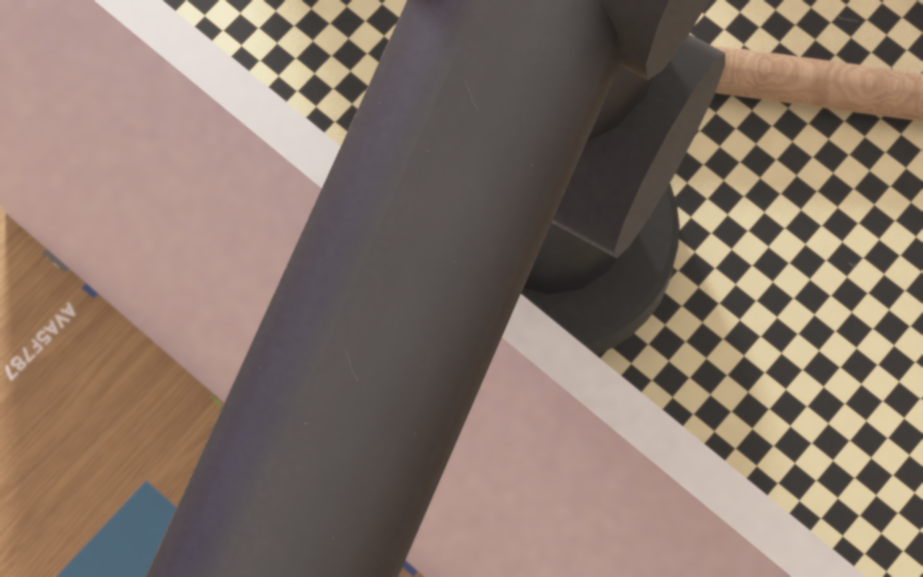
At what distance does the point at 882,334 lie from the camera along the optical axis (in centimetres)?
108.5

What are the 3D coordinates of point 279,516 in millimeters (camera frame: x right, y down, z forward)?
(-58, 72, 659)

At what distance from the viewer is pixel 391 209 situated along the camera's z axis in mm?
677

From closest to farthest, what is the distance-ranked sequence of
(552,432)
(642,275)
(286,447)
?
1. (286,447)
2. (552,432)
3. (642,275)

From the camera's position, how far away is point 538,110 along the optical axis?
2.259 feet

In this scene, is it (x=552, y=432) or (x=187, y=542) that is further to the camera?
(x=552, y=432)

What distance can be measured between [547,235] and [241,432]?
33.1 centimetres

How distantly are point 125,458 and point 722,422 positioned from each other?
30.03 inches

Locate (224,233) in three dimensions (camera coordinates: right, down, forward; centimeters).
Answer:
(-13.0, -3.0, 114.8)

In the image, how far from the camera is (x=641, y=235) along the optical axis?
3.500 feet

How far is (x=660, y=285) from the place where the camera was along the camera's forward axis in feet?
3.48

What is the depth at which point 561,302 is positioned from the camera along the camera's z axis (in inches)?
41.58

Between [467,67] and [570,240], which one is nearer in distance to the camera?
[467,67]

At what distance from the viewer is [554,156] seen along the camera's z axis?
697mm

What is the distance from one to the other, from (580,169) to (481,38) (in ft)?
0.64

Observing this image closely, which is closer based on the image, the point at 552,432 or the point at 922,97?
the point at 552,432

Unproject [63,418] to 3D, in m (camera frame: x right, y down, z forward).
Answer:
(-0.329, 0.108, 1.722)

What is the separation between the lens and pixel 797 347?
108.4 centimetres

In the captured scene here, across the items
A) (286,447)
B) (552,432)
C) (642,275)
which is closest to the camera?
(286,447)

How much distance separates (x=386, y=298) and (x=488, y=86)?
0.08 m

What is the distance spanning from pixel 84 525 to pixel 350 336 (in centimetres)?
107.4

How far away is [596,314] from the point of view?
105.4 centimetres
